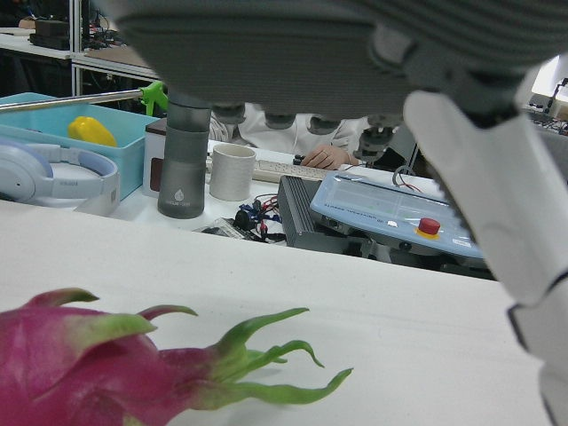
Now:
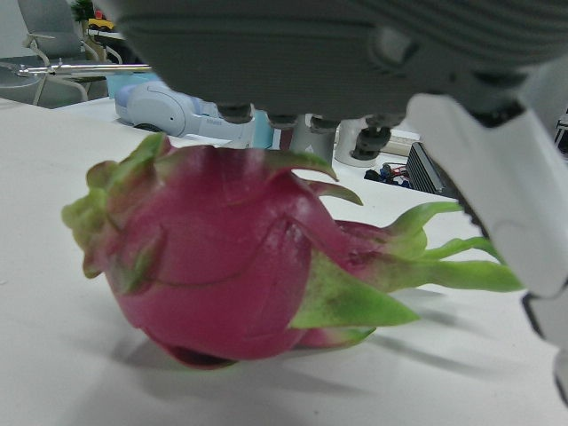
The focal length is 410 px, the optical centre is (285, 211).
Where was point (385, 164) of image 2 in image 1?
[256, 198]
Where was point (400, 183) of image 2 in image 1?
[271, 218]
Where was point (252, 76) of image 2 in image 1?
on the gripper
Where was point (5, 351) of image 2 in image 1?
out of view
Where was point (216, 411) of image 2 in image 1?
out of view
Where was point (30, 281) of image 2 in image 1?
out of view
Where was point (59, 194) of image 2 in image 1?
out of view
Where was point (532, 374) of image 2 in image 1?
out of view
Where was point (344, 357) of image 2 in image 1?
out of view
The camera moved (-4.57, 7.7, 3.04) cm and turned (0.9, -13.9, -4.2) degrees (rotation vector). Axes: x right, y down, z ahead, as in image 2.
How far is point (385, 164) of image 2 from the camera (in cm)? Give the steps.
Match in image 1: (256, 198)
Lens distortion: small
Corrected for the turn = (256, 198) rotated by (-0.9, 13.9, 4.2) degrees = (357, 206)
Shift in y = 206 − 164 = 42 px
Pixels from centre = 206 − 211 = -5 px
Depth = (focal length × move down − pixels from centre × move ahead) / shift = (410 × 7.7 − (-5) × 3.04) / 42 = (3157 − (-15.2)) / 42 = 3172.2 / 42 = 75.5 cm
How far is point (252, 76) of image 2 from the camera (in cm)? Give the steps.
Match in image 1: it moves with the camera, so can't triangulate
Depth by eye ≈ 8.7 cm
